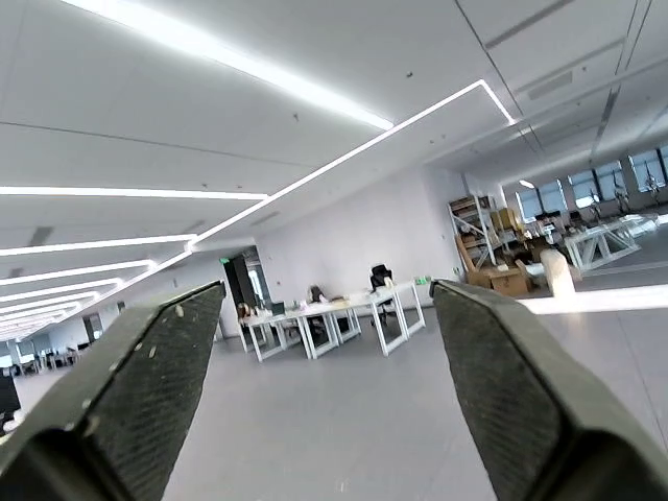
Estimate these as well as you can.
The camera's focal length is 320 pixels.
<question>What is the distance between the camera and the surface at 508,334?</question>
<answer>Roughly 6.2 cm.</answer>
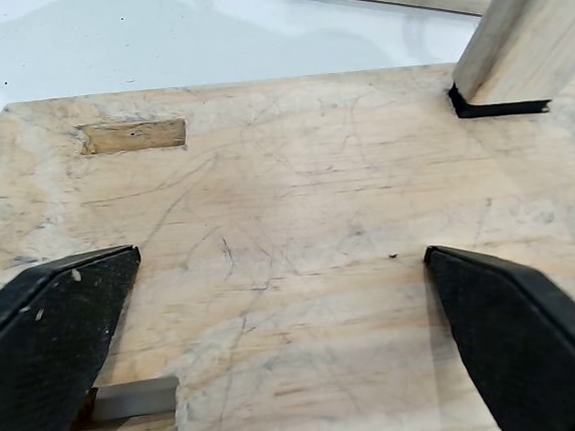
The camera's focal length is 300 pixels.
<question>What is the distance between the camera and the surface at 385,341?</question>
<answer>Roughly 8.6 cm.</answer>
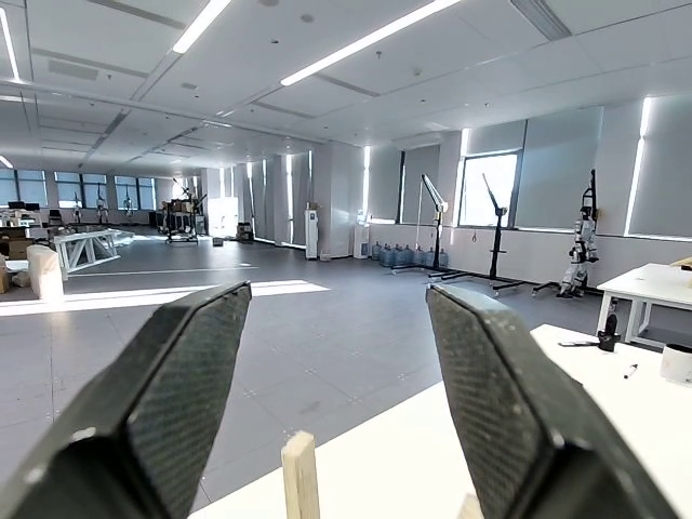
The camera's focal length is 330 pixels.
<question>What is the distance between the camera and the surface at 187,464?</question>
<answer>Roughly 6.5 cm.</answer>
